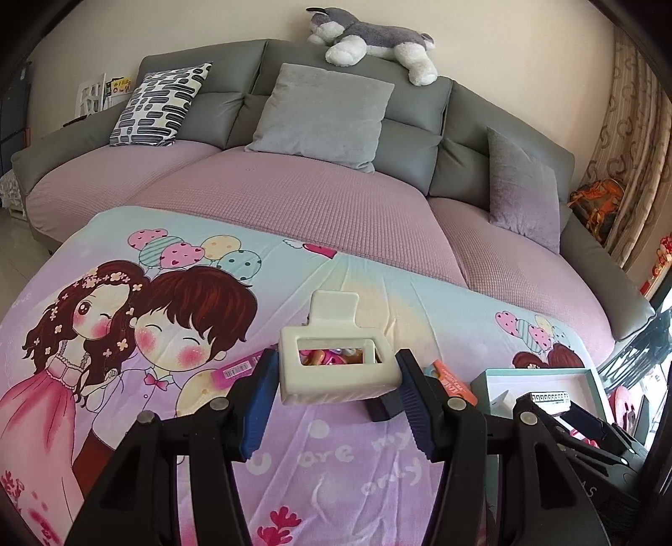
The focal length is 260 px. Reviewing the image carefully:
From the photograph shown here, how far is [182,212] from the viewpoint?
16.06 inches

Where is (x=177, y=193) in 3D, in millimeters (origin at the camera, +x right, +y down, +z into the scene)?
(-334, -202, 446)

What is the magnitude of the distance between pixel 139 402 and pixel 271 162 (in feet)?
2.103

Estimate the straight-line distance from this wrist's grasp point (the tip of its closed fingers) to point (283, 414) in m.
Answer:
0.116

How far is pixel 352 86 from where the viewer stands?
25.90 inches

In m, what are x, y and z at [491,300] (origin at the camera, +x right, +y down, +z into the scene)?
(0.281, 0.021, 0.403)

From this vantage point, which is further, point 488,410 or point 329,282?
point 329,282

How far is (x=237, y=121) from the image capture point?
0.802m

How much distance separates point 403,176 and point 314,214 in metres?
0.536

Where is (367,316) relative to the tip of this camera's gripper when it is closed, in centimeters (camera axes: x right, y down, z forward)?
(4.0, -0.2, 17.7)

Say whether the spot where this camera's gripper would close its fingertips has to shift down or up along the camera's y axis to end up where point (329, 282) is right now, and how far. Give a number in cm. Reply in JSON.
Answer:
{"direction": "up", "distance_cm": 4.4}

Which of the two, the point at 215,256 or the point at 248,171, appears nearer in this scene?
the point at 215,256

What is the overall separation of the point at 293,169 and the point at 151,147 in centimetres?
58.4

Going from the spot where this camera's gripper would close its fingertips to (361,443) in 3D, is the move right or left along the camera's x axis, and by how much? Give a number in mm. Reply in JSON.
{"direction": "right", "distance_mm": 24}

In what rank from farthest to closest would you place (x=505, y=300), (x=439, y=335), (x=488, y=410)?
(x=505, y=300) → (x=439, y=335) → (x=488, y=410)

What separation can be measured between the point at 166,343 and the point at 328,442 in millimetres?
183

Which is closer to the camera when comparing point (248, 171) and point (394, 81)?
point (248, 171)

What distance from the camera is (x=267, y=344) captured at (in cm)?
25.0

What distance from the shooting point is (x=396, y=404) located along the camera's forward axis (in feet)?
0.680

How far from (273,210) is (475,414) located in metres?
0.462

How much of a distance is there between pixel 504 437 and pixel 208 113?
3.784 ft

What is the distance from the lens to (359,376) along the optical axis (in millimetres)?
103

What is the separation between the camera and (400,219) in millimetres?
555

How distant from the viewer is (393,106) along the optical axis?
0.770 m

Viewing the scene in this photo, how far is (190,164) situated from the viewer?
586 mm

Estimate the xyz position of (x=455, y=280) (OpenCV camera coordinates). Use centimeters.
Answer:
(23.8, -1.7, 47.1)

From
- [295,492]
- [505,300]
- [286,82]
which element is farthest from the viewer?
[286,82]
